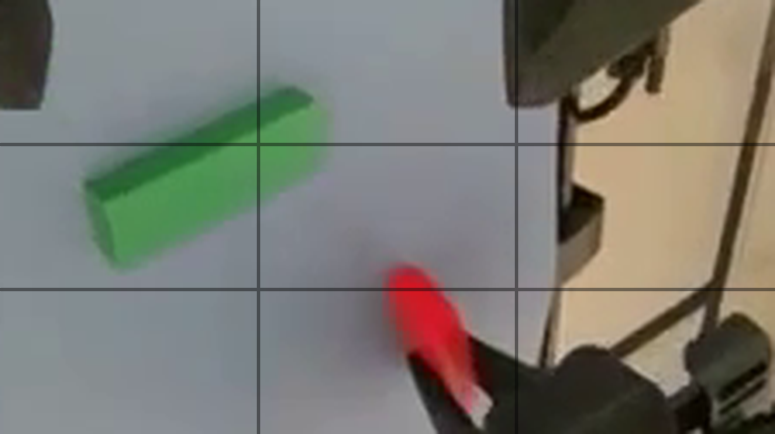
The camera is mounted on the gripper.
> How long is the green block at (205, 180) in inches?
3.1
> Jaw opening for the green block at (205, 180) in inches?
1.1
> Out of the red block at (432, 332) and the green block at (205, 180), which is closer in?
green block
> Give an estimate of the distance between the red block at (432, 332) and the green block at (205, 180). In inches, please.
5.3
